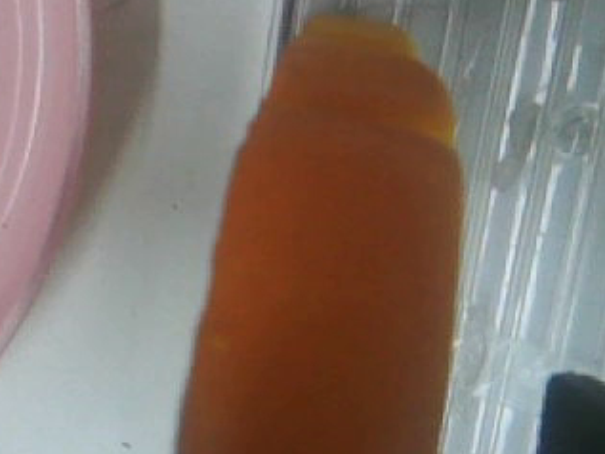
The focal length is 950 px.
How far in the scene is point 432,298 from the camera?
0.285ft

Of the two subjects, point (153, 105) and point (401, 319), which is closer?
point (401, 319)

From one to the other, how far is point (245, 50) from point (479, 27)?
4.7 cm

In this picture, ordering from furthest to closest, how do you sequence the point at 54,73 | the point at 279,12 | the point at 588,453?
the point at 279,12, the point at 54,73, the point at 588,453

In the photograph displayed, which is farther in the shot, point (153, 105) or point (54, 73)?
point (153, 105)

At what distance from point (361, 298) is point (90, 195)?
0.13 meters

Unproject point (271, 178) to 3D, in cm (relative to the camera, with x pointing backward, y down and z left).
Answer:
(-8.9, -0.5, 0.3)

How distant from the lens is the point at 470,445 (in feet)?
0.71

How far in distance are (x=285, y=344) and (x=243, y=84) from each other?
0.12 metres

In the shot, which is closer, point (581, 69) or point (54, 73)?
point (54, 73)

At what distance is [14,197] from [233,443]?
112 mm

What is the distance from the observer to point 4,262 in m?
0.18

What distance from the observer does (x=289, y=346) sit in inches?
3.17

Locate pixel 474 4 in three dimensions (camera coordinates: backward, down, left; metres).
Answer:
(-0.198, -0.045, -0.034)

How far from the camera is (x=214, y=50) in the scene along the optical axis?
0.20 m

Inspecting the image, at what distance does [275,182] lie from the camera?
0.09 metres

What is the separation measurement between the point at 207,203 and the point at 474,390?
0.07 metres

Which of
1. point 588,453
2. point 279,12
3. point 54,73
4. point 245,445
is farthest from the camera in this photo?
point 279,12

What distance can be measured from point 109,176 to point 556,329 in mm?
101

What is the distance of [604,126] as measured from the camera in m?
0.20

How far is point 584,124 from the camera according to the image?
8.04 inches

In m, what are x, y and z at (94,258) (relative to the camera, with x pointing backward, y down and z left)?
(-0.202, 0.007, 0.045)

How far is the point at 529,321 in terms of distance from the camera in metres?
0.21
